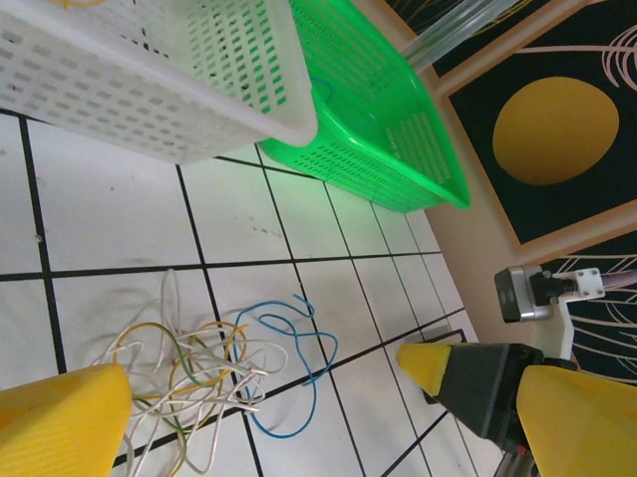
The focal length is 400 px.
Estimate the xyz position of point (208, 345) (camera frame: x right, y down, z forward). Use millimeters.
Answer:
(-73, 71, 261)

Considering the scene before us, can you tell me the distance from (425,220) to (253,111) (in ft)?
1.69

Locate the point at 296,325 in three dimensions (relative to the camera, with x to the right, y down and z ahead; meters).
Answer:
(-0.019, 0.073, 0.333)

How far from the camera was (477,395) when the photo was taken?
243 millimetres

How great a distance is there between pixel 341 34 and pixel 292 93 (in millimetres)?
308

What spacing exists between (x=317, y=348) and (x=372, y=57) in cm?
44.3

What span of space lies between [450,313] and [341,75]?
395 millimetres

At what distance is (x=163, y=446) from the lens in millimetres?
213

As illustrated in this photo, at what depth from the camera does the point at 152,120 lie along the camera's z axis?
23.2 centimetres

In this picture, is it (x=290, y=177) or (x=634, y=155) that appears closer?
(x=290, y=177)

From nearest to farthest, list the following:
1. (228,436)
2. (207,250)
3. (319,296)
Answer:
(228,436) → (207,250) → (319,296)

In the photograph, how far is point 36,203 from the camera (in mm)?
215

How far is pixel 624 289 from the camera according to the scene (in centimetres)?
58.7

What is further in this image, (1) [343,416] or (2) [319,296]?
(2) [319,296]

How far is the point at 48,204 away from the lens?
8.65 inches

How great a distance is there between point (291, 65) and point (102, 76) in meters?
0.14

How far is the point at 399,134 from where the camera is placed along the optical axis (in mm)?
659

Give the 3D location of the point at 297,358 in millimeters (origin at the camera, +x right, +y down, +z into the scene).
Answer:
(-17, 97, 318)

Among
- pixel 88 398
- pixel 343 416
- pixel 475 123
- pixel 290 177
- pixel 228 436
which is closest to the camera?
pixel 88 398

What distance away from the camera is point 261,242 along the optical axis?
1.123 ft

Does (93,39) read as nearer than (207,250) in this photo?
Yes

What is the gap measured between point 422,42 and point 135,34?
0.58 m

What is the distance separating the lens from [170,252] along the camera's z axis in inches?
10.56
